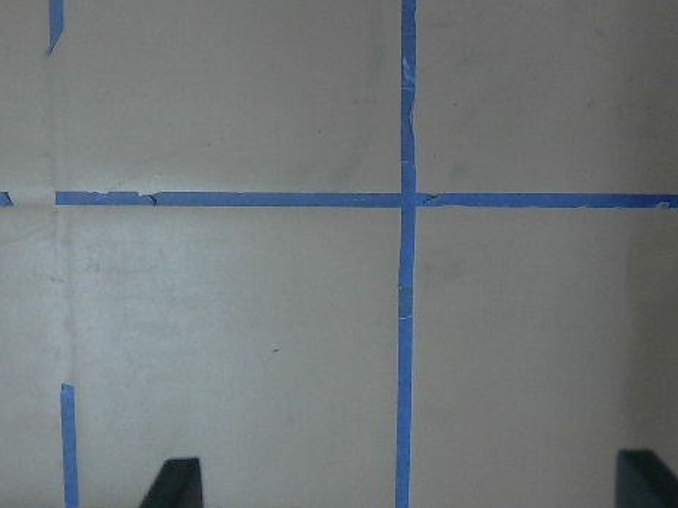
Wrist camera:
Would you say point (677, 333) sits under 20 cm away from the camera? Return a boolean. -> False
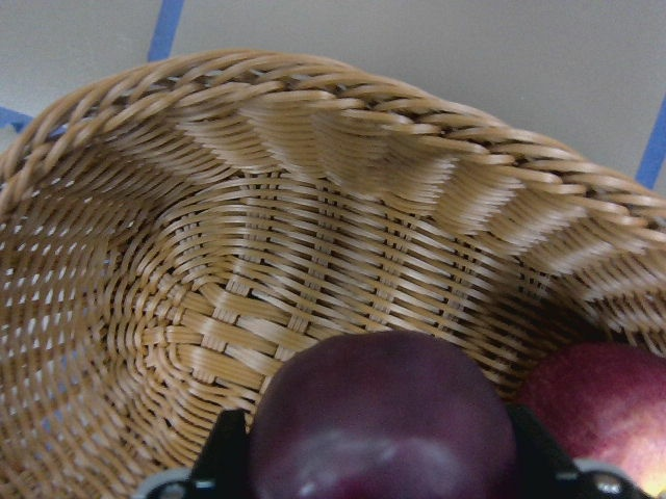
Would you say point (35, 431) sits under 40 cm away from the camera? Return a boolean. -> True
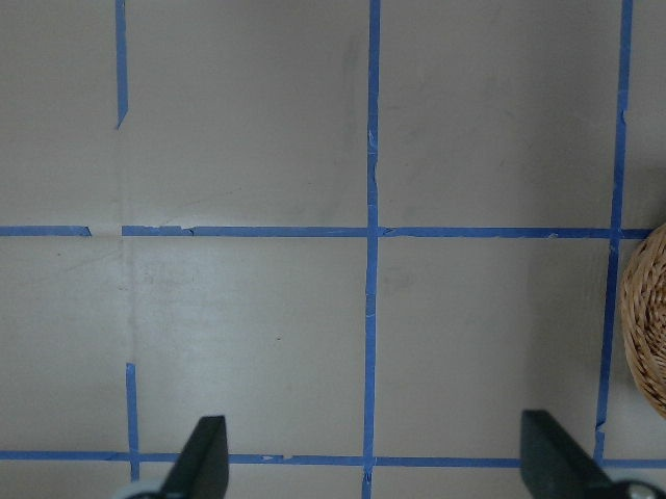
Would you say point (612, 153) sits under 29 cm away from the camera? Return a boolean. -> False
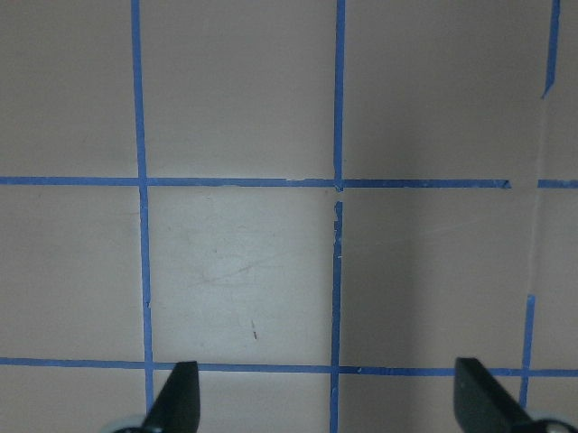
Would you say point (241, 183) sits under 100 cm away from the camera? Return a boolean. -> True
